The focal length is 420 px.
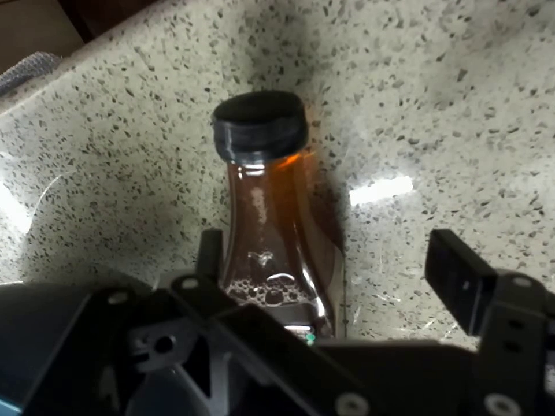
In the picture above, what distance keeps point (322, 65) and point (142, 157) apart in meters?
0.116

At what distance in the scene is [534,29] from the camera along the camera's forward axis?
173 millimetres

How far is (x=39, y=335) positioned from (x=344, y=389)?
0.707 ft

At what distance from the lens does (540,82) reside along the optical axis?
183 millimetres

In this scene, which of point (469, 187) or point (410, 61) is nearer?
point (410, 61)

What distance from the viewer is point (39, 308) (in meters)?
0.249

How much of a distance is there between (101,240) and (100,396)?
9.15 inches

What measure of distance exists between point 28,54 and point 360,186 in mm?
890

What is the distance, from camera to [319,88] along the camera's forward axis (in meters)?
0.202

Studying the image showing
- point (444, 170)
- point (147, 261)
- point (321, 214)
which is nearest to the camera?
point (444, 170)

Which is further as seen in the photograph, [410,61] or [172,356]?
[410,61]

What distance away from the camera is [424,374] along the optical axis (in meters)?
0.090

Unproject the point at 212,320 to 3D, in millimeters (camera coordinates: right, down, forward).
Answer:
(-15, 25, 95)

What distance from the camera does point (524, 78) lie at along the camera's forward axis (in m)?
0.183

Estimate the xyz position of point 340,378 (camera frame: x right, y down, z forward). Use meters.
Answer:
(0.011, 0.030, 0.076)

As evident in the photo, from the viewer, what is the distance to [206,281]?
0.122 meters

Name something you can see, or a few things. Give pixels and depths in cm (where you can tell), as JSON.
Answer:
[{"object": "bottle", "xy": [270, 231]}, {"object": "counter", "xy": [485, 115], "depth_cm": 19.4}]

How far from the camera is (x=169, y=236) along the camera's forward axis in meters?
0.276
